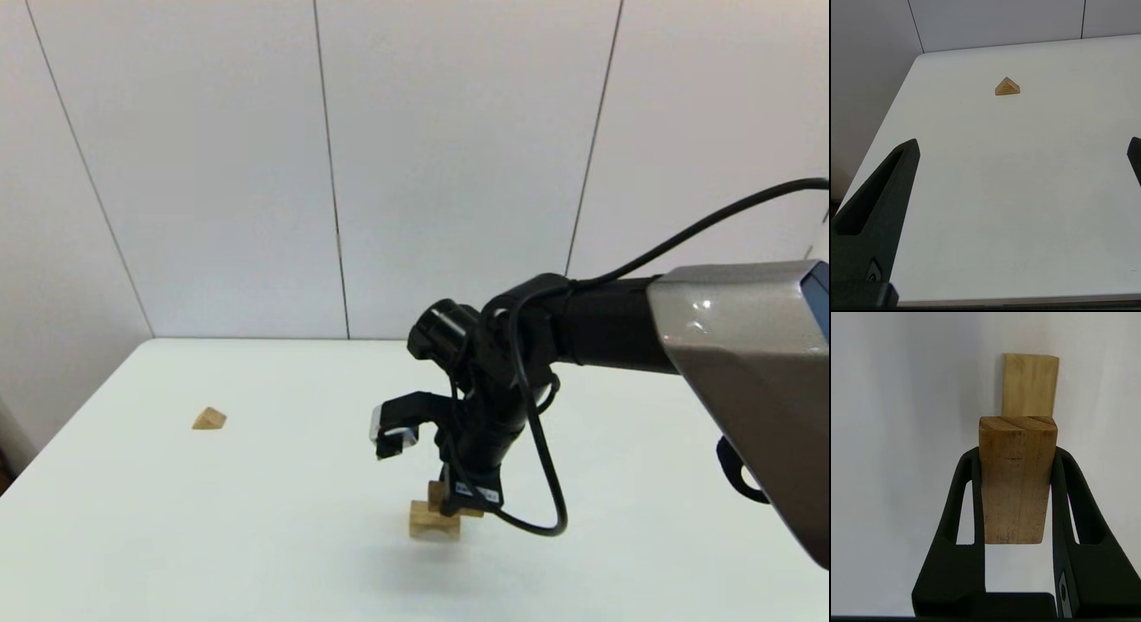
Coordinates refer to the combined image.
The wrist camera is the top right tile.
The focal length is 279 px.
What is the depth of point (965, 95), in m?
0.54
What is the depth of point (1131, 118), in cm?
45.0
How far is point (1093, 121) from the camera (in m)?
0.45
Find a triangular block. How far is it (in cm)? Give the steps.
Position in the image: (1007, 86)
Endpoints: (996, 86), (1017, 85)
Apparent span = sqrt((1017 - 996)**2 + (86 - 85)**2) = 21 px
True span ~ 4.0 cm
Distance = focal length * true span / apparent span = 279 * 4.0 / 21 = 53.1 cm
